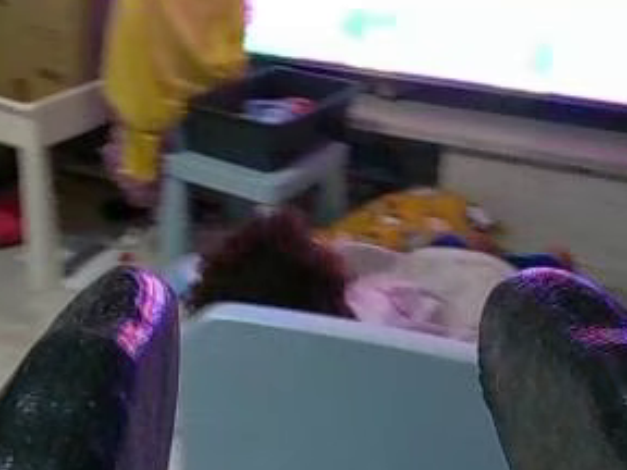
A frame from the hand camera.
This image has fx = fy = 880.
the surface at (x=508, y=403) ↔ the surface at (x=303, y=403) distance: 0.413 meters
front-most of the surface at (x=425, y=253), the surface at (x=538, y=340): The surface at (x=538, y=340)
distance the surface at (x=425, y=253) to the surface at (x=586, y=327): 1.229 meters
